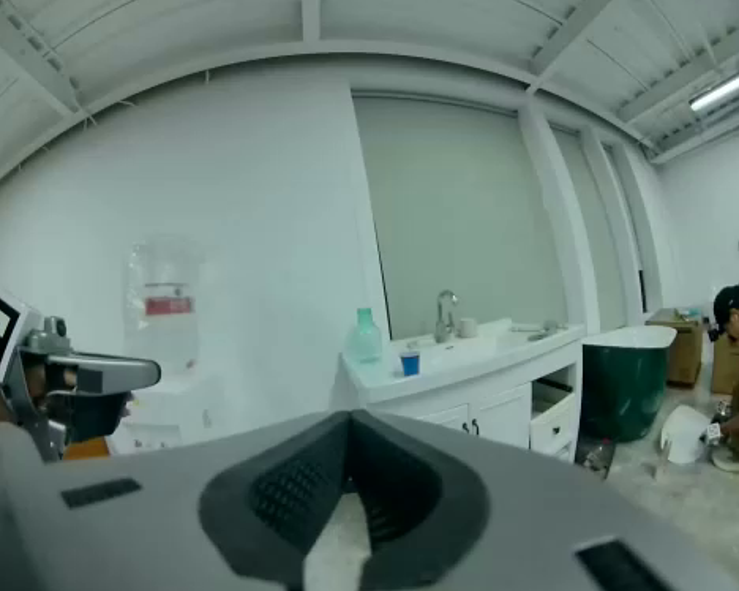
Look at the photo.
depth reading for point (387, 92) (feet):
4.9
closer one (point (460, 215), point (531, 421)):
point (531, 421)
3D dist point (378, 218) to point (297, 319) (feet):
2.5
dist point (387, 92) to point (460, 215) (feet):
3.6
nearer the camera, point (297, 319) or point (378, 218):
point (297, 319)
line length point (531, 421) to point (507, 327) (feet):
2.1
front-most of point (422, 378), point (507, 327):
point (422, 378)
